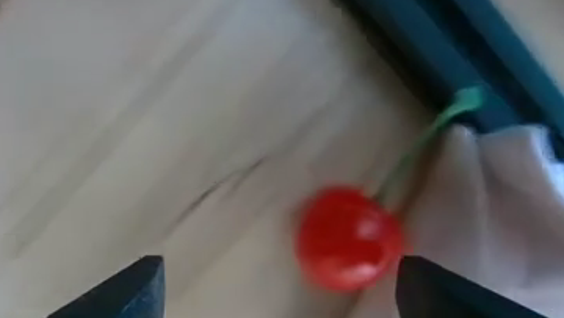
- the beige cloth camera range: 0.111 metres
- object width the red cherry: 0.026 metres
- camera-to-red cherry distance: 0.125 metres
